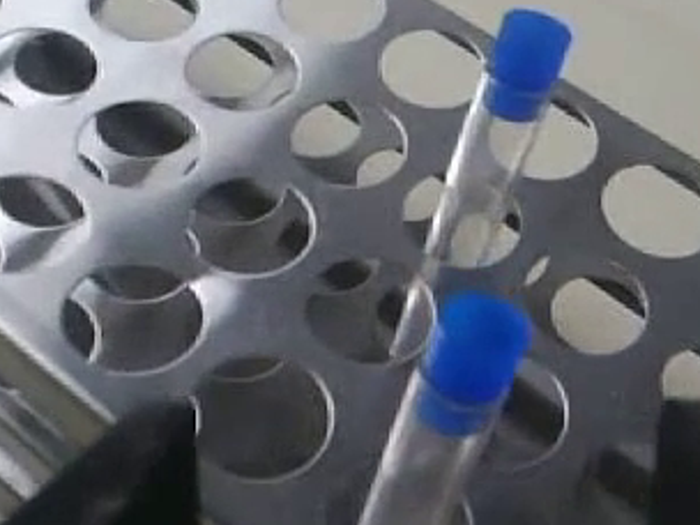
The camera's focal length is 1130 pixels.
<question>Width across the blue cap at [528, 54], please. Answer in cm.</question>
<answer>I'd say 1.1 cm.</answer>
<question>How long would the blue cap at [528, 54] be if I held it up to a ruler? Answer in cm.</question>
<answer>About 1.8 cm, I think.</answer>
